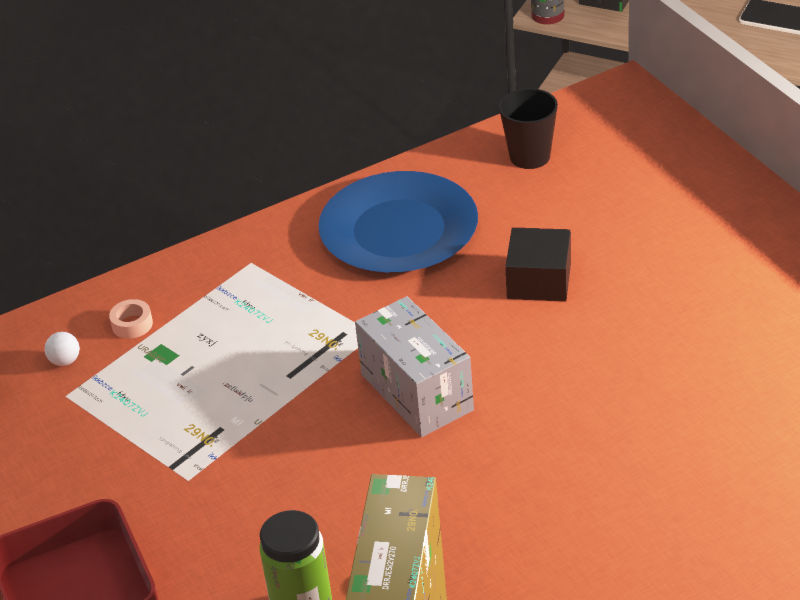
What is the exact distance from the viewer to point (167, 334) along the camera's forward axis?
2.174 metres

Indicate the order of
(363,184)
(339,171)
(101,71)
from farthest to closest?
(101,71) > (339,171) > (363,184)

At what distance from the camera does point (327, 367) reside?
2.111 metres

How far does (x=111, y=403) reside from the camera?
2.093 m

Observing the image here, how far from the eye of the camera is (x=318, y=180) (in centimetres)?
372.1

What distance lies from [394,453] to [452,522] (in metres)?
0.120

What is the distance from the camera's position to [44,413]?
2.089m

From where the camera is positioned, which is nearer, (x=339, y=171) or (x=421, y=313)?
(x=421, y=313)

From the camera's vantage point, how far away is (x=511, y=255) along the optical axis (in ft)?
7.069

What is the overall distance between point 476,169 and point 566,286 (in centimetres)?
28.0

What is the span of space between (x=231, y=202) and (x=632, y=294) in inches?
65.06

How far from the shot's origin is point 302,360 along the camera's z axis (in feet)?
6.965

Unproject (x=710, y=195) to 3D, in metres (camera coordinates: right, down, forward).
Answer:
(0.387, -0.130, 2.292)

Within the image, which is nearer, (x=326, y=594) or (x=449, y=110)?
(x=326, y=594)

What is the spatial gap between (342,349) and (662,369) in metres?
0.368

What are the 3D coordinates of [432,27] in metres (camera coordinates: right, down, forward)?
(0.073, -0.609, 4.108)

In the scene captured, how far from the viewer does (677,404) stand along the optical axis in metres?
2.025
